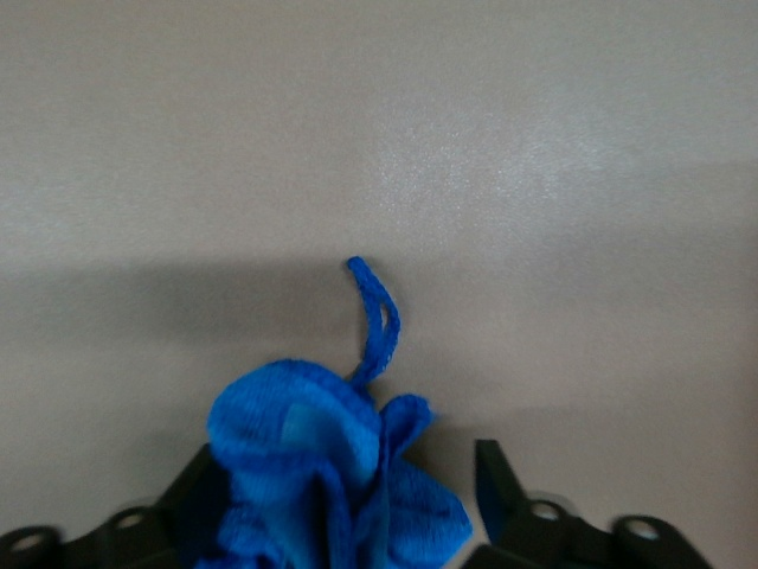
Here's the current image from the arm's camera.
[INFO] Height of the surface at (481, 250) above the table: 0 centimeters.
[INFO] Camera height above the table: 16 centimeters.
